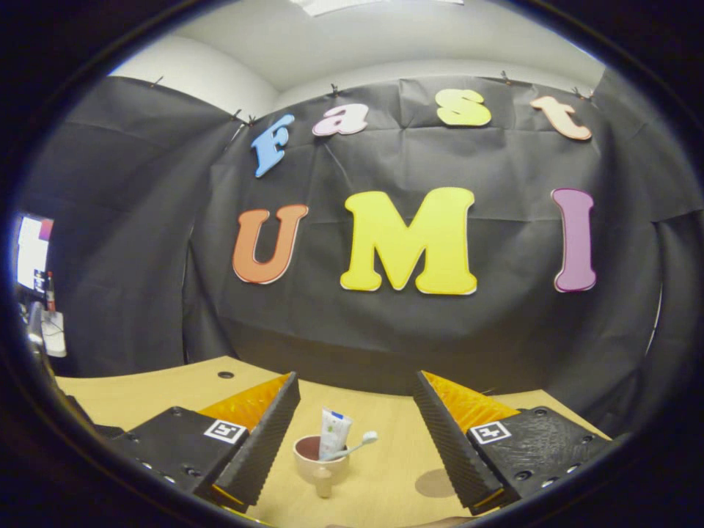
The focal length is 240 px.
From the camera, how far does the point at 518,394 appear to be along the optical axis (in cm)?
46.8

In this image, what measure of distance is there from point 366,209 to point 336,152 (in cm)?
30.9

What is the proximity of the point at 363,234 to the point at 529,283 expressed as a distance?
478 mm

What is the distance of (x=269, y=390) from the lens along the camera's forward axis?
4.48 inches

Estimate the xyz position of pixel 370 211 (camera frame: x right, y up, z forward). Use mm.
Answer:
(54, 174, 666)

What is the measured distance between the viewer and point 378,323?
1.977 feet

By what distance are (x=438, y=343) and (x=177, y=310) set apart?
1066mm

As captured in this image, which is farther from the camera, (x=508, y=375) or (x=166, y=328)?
(x=166, y=328)

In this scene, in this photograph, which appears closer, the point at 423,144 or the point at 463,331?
the point at 463,331

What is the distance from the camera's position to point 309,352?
66.0 cm

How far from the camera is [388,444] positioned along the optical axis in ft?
1.090

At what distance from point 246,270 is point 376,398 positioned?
0.658 meters

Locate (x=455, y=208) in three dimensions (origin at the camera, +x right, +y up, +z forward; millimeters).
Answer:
(275, 170, 565)

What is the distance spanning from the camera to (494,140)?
0.545 metres

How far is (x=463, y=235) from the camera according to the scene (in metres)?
0.548

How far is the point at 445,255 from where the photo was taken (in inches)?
22.17

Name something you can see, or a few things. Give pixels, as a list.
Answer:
- screen (32,254)
- cup (318,458)

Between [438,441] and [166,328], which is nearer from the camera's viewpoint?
[438,441]
